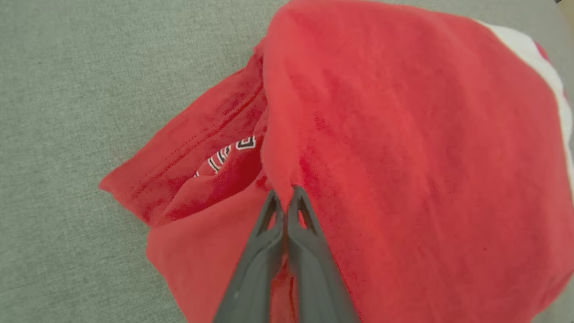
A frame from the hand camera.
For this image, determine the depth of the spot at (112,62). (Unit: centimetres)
Maybe 19.2cm.
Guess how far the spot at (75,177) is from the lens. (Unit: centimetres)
About 16.0cm from the camera.
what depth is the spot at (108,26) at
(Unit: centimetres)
I'd estimate 20.1cm.
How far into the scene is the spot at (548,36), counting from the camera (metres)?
0.363m from the camera.
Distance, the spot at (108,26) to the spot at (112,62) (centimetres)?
It's about 3.2cm.
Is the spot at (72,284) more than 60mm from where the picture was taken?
yes
